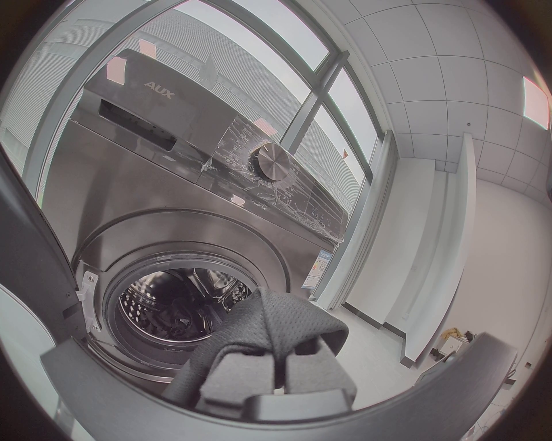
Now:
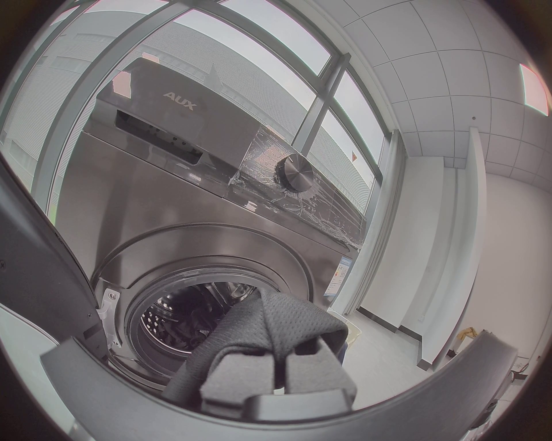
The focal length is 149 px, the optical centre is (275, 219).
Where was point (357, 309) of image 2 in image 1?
[342, 305]
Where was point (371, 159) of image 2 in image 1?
[362, 157]
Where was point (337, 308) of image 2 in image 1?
[323, 302]
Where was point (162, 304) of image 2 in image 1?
[145, 293]
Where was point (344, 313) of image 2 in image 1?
[329, 307]
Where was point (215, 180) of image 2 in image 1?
[188, 166]
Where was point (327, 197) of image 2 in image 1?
[305, 189]
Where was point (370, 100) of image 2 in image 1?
[365, 98]
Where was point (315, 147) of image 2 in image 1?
[308, 141]
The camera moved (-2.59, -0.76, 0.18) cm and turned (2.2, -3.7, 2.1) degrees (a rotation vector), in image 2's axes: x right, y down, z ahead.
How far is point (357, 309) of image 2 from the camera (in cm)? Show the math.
Same point in image 1: (342, 305)
Lens distortion: too large to triangulate
Depth by eye ≈ 194.1 cm
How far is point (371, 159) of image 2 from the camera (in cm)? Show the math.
Same point in image 1: (362, 157)
Lens distortion: too large to triangulate
Depth by eye ≈ 167.8 cm
